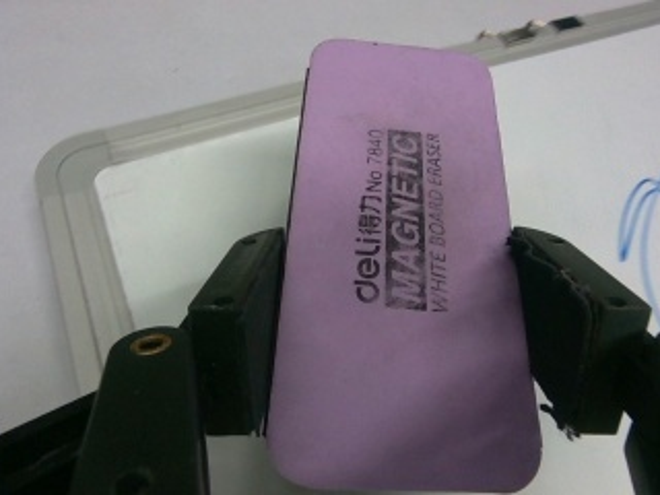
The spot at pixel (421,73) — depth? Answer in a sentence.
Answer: Looking through the camera, the spot at pixel (421,73) is about 10.5 centimeters away.
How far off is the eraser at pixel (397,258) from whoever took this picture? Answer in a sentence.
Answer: The eraser at pixel (397,258) lies at roughly 8.4 centimeters from the camera.
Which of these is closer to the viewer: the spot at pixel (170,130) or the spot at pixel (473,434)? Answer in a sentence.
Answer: Measured from the camera, the closer of the spot at pixel (170,130) and the spot at pixel (473,434) is the spot at pixel (473,434).
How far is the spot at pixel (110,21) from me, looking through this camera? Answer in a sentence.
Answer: In camera coordinates, the spot at pixel (110,21) has a depth of 21.7 centimeters.
